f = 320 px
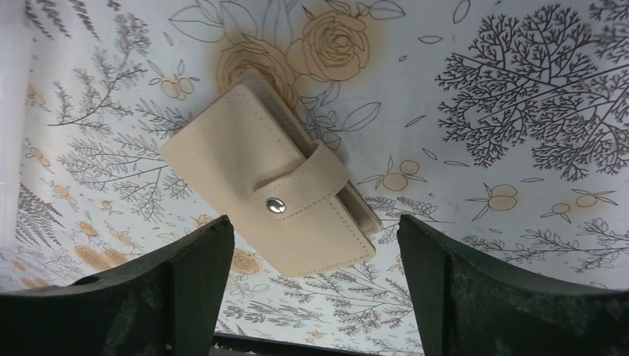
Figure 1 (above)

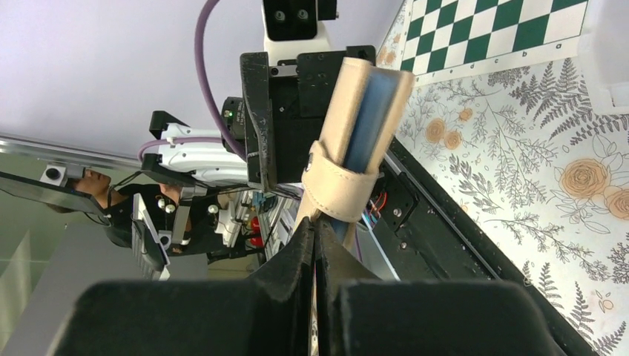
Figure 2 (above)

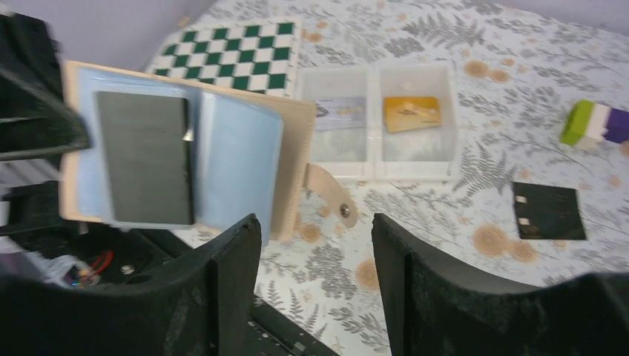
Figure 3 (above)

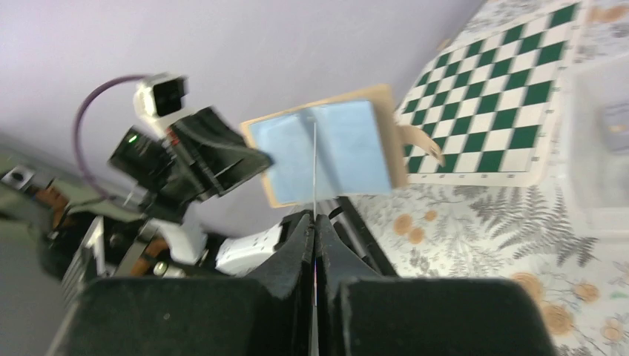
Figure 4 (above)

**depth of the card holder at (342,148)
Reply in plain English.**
That's 30.8 cm.

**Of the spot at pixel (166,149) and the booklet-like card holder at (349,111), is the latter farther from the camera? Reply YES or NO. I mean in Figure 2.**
NO

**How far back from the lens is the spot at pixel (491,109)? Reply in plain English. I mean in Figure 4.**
51.1 cm, roughly.

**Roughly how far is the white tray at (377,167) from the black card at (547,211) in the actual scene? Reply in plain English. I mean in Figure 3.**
Roughly 24.6 cm in a straight line.

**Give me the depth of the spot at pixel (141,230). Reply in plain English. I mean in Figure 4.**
79.1 cm.

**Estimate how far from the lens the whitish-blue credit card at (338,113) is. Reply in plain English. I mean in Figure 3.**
Around 55.4 cm.

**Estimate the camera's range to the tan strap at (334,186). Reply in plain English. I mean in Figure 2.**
13.2 cm.

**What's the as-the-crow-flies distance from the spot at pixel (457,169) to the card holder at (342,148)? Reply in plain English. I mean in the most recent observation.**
Somewhere around 28.1 cm.

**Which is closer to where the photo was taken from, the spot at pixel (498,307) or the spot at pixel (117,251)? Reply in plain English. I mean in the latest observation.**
The spot at pixel (498,307) is closer to the camera.

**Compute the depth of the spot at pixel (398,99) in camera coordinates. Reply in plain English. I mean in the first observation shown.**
Estimated at 12.8 cm.

